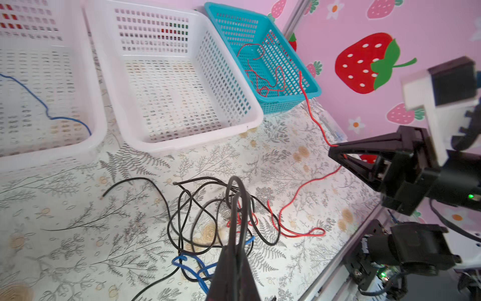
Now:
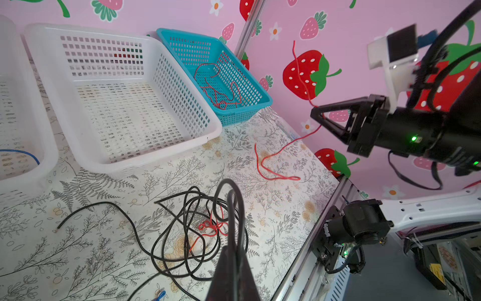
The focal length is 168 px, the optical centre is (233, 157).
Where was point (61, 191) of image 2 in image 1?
[107, 161]
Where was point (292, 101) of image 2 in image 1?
[343, 94]
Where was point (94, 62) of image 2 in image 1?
[143, 37]
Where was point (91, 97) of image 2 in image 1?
[137, 73]
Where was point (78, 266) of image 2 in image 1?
[117, 234]
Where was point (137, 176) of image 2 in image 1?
[174, 157]
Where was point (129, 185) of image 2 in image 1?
[165, 164]
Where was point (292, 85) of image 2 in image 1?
[345, 75]
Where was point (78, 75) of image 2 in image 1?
[128, 49]
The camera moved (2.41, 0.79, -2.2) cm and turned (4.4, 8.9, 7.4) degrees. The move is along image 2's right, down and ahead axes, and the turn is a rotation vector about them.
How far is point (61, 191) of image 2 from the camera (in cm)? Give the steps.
In image 1: (107, 161)
Lens distortion: small
Without the rotation = (107, 161) rotated by (-4.4, -8.9, -7.4) degrees = (62, 196)
Parallax in y = 196 - 191 = 5 px, too small to triangulate
Depth by eye ≈ 29.0 cm
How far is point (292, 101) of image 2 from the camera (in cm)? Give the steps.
In image 1: (343, 94)
Lens distortion: small
Without the rotation = (343, 94) rotated by (-4.4, -8.9, -7.4) degrees = (300, 102)
Parallax in x = 300 - 292 = 8 px, too small to triangulate
Depth by eye ≈ 75.7 cm
